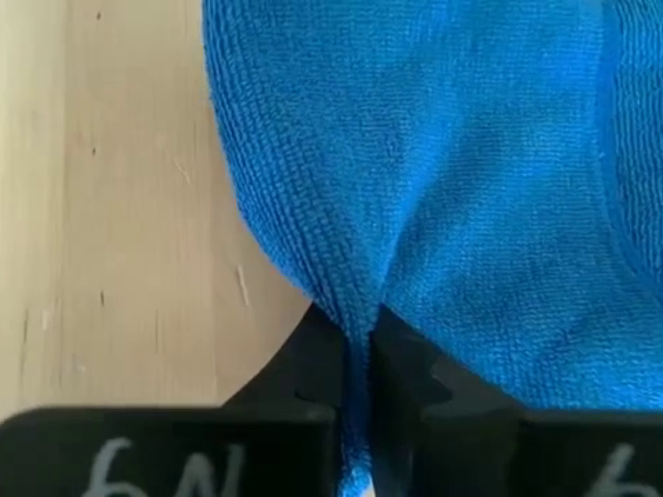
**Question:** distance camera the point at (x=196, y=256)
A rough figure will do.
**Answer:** About 13 cm

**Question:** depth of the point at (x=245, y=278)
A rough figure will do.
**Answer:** About 13 cm

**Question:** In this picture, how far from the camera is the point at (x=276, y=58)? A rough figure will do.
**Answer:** About 11 cm

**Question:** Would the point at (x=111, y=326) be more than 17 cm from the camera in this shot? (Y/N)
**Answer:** N

